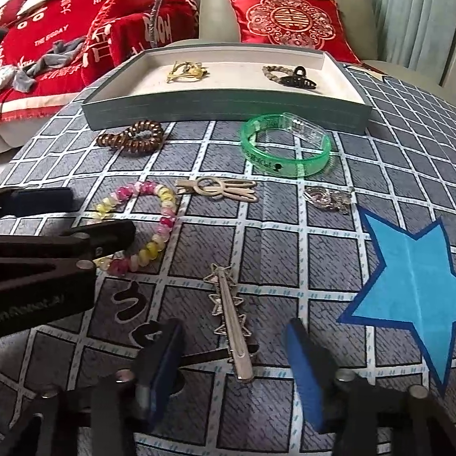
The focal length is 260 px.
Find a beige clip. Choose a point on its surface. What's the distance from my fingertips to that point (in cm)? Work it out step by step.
Where the fingertips would meet: pixel (235, 332), depth: about 12.9 cm
Beige clip: pixel (234, 188), depth: about 17.2 cm
Forward = object depth - fingertip depth = 17.2 - 12.9 = 4.3 cm
Right of the fingertips: about 0.0 cm
Down from the fingertips: about -8.5 cm
Distance = sqrt(forward^2 + right^2 + down^2) = sqrt(4.3^2 + 0.0^2 + (-8.5)^2) = 9.5 cm
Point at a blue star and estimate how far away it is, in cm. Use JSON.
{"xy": [415, 292], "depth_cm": 13.5}
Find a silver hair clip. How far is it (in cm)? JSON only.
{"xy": [231, 326], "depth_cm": 12.2}
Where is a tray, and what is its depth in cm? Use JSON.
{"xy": [236, 90], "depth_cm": 19.2}
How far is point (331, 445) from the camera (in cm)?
9.6
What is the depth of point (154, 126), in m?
0.197
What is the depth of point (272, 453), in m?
0.096
